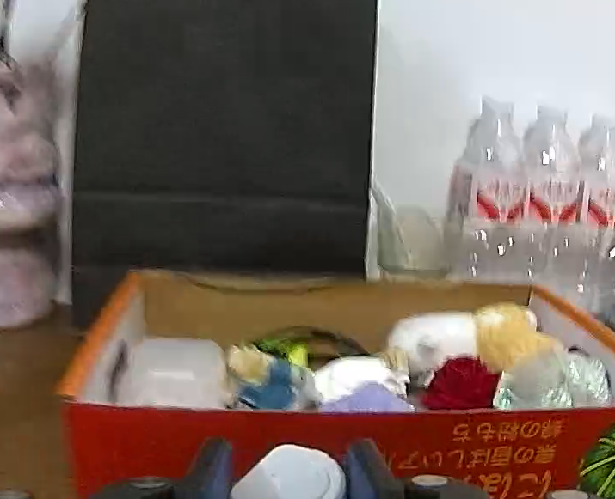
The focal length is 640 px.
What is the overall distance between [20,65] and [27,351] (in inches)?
9.64

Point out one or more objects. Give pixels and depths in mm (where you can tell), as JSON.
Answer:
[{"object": "orange cardboard box", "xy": [467, 466]}, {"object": "black paper bag", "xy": [226, 125], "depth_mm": 520}]

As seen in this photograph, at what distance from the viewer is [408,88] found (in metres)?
0.627

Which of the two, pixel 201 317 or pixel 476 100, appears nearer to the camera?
pixel 201 317

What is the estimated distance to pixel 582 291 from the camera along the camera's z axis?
66.0 centimetres

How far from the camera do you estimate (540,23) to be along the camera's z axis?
61.7 cm

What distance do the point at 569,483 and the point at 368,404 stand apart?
134 millimetres

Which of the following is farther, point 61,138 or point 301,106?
point 61,138

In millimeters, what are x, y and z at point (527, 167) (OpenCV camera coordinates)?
(222, -85, 619)

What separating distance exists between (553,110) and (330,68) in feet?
0.849

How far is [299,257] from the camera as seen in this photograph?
0.541 metres

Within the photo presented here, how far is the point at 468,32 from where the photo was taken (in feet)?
2.020

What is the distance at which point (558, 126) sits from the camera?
62.0 centimetres

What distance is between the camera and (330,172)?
526 millimetres

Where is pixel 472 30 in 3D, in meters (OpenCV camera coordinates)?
(0.168, -0.226, 0.616)

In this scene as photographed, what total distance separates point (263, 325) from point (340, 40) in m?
0.239

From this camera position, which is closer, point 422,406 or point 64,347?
point 422,406

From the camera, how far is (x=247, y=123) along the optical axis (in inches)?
20.48
